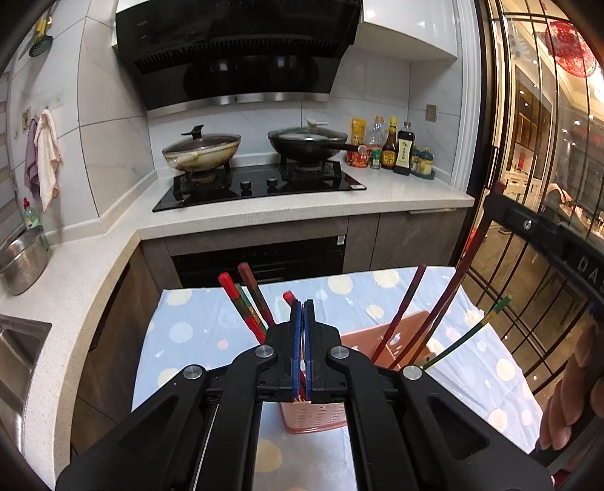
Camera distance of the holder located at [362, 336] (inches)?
9.0
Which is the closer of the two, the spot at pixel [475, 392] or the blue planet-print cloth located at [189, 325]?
spot at pixel [475, 392]
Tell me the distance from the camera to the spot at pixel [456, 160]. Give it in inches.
34.3
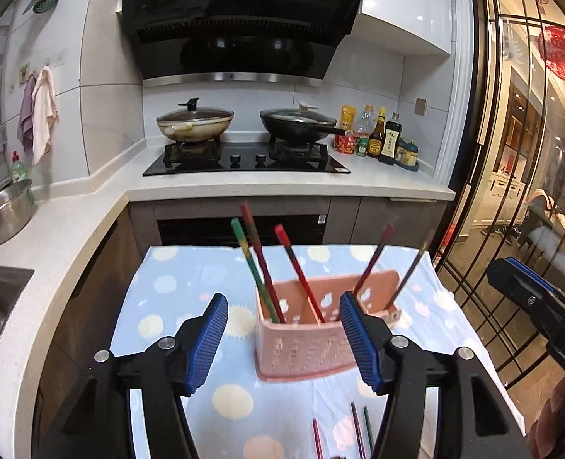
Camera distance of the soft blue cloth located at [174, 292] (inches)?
15.7
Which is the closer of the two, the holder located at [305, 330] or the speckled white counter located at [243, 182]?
holder
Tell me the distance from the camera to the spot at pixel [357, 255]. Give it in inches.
21.1
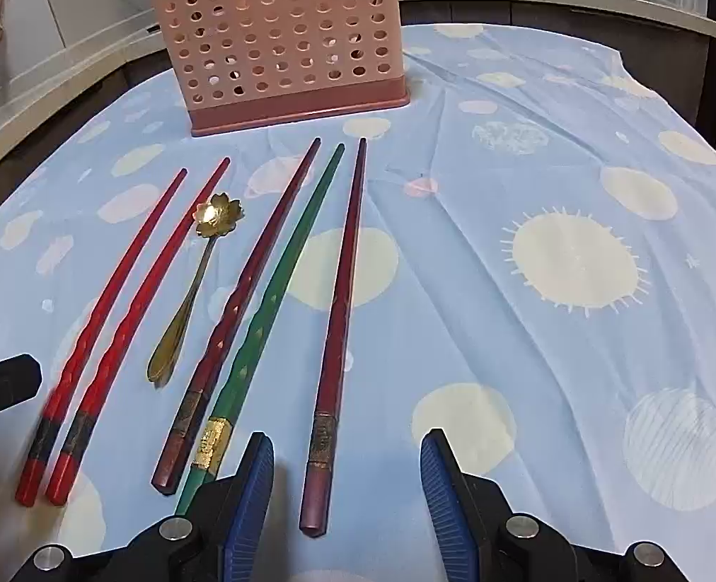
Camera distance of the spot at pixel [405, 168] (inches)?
9.9
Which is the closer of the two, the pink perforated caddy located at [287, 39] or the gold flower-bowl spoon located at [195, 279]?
gold flower-bowl spoon
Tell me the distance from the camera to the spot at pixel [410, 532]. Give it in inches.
4.4
